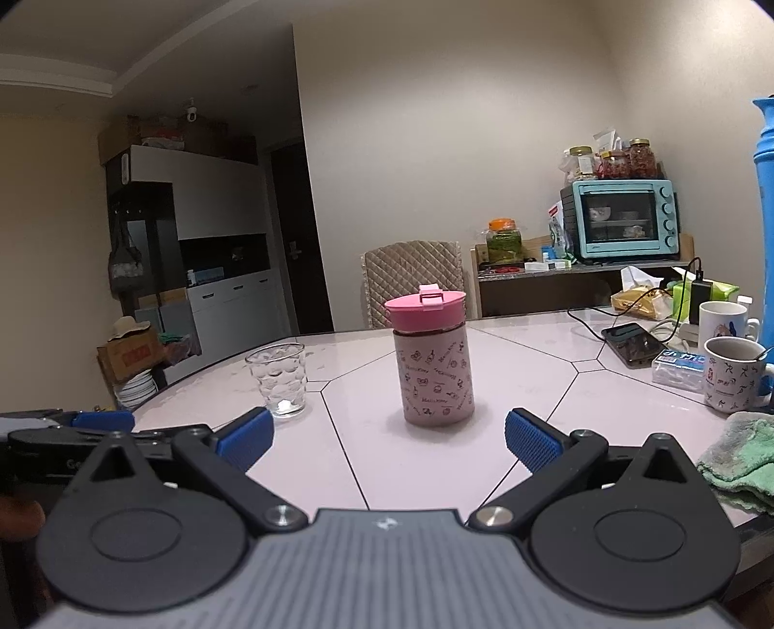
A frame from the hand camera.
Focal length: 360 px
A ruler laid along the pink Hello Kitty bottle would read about 0.155m.
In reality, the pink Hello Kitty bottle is 0.079m wide.
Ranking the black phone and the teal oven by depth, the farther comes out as the teal oven.
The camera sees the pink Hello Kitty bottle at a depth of 0.365m.
